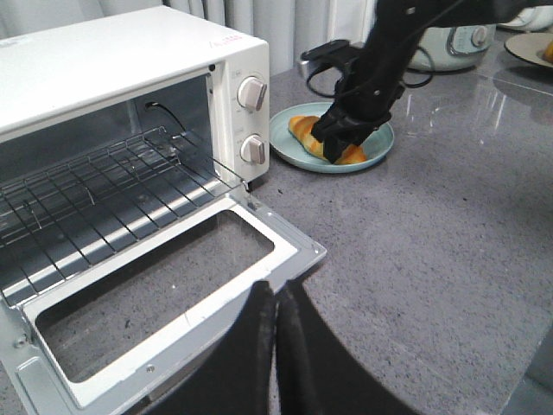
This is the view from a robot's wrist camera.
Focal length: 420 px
**Question:** Using depth, how far is the white rice cooker located at 450,43 from the open door located at 285,251?
Options: 106.2 cm | 62.3 cm
**Answer:** 62.3 cm

**Question:** The open door located at 285,251 vs point 311,15: is the first one nearer the camera?
Options: Yes | No
**Answer:** Yes

**Question:** Please determine whether point 510,370 is closer to the camera than the white rice cooker located at 450,43.
Options: Yes | No
**Answer:** Yes

**Question:** Compared to point 407,369, how much farther from the lens is point 442,165?
Options: 14.0 cm | 25.2 cm
**Answer:** 25.2 cm

